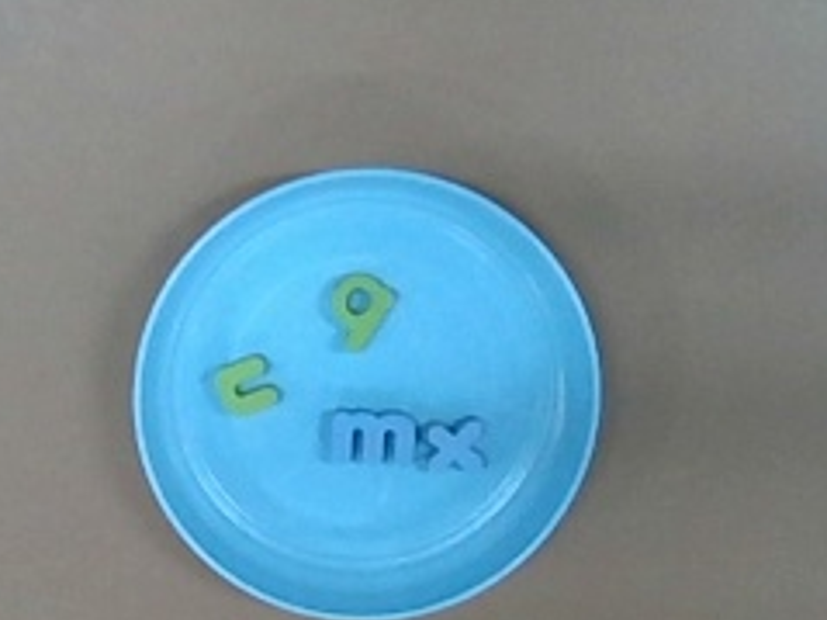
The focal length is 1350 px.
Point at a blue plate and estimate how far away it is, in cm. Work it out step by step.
Pixel: (371, 351)
Edges: (205, 558), (530, 232)
Size in the image = √((530 − 205)² + (558 − 232)²) = 460 px
Real size ≈ 20.1 cm
Distance from the camera = focal length × real size / size in the image = 1350 × 20.1 / 460 = 59.0 cm
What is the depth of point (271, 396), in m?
0.596
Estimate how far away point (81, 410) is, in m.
0.605
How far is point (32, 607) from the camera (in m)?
0.622
